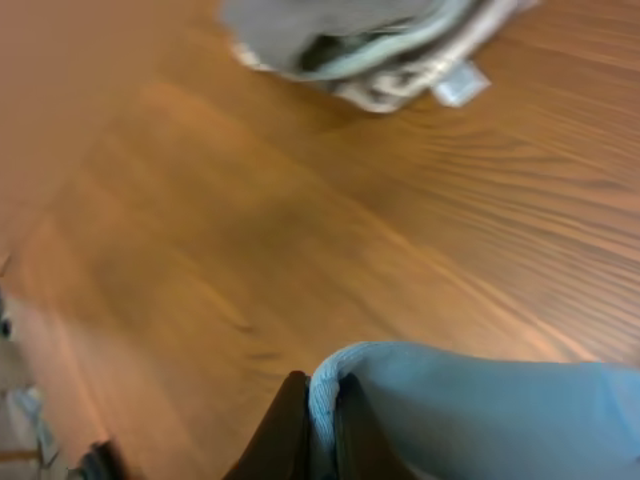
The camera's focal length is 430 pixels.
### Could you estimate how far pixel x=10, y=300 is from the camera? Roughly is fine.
about 66 cm

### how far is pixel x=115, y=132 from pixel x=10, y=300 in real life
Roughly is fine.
about 31 cm

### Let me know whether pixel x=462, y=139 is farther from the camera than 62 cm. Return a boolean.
false

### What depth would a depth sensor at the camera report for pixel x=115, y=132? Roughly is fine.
about 68 cm

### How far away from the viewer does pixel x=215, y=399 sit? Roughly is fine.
about 43 cm

